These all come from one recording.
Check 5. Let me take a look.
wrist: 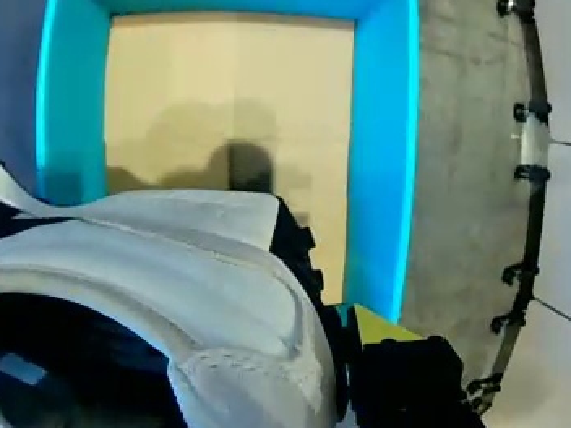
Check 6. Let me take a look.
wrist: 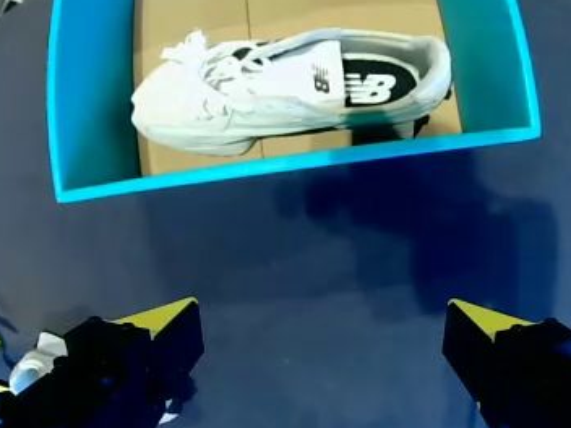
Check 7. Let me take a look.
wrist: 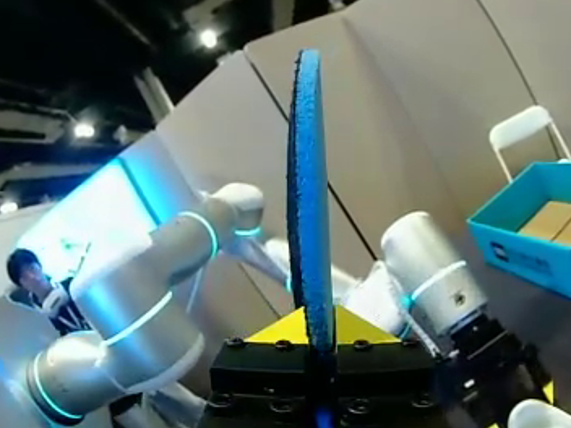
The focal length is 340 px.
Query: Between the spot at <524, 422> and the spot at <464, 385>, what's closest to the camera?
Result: spot at <524, 422>
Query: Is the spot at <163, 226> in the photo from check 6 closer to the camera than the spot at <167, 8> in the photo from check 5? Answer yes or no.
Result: no
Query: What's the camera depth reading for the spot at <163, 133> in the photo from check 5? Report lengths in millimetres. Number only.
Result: 351
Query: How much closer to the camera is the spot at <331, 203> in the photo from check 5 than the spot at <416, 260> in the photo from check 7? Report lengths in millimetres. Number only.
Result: 69
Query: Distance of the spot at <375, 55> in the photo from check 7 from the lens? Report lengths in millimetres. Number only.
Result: 1877
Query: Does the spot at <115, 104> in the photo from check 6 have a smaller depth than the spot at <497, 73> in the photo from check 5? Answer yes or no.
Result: yes
